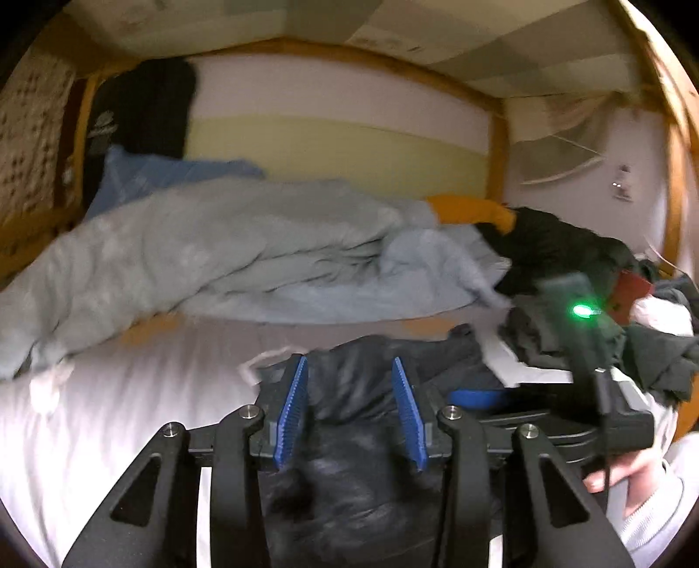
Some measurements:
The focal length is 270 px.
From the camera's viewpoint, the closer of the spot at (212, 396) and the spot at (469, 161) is the spot at (212, 396).
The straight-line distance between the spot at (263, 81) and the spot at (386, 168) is 65.2 cm.
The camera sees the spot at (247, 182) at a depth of 70.8 cm.
